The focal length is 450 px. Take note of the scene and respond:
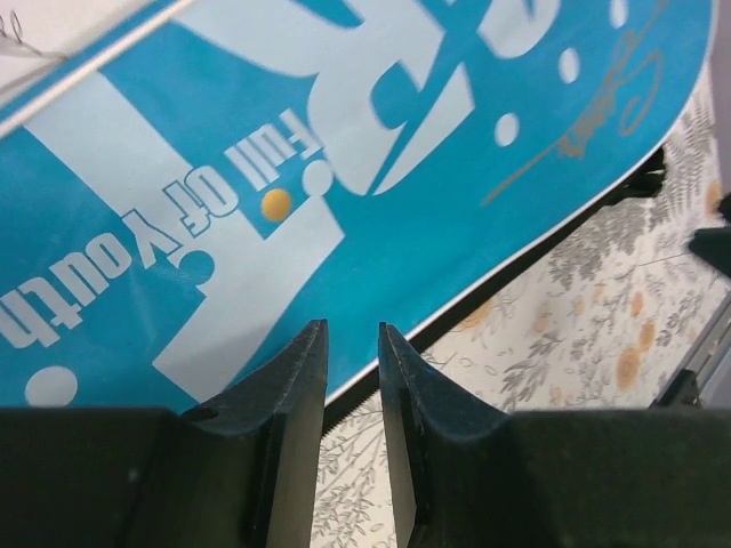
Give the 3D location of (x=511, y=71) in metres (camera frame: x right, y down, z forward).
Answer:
(0.076, -0.102, 0.220)

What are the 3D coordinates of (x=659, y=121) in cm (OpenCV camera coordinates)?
(21.5, -11.1, 31.4)

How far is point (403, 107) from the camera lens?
0.610ft

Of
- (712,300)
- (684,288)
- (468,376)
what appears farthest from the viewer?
(712,300)

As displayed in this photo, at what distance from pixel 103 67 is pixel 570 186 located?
245 mm

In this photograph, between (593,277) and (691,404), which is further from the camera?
(691,404)

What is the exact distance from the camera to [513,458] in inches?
1.24

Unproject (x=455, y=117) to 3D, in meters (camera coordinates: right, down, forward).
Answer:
(0.045, -0.074, 0.204)

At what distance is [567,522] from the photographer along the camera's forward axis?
0.095 ft

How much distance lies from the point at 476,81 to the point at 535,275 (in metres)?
0.14

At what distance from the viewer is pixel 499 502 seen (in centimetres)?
3.3

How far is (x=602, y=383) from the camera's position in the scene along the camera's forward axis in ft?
1.20

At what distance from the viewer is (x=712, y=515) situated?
0.03 meters

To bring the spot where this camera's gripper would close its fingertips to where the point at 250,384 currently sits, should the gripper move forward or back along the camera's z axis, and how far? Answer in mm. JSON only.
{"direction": "back", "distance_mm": 58}

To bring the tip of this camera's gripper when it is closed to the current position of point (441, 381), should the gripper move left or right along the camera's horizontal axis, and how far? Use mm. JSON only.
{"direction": "right", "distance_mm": 19}

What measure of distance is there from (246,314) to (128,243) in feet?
0.15

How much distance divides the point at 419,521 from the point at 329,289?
12.4cm

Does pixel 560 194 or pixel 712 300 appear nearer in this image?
pixel 560 194

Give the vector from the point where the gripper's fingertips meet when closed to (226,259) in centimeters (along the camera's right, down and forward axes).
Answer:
(-4.4, -2.4, 0.6)

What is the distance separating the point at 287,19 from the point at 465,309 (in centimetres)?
16.1

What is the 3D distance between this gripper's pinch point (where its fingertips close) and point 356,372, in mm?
54

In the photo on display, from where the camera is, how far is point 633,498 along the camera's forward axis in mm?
30

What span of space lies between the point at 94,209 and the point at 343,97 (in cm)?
9.6

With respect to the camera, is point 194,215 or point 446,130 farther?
point 446,130

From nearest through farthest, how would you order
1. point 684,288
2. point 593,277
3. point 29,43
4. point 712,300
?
point 29,43 → point 593,277 → point 684,288 → point 712,300

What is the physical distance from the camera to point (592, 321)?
13.69 inches

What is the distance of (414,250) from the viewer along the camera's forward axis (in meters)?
0.21
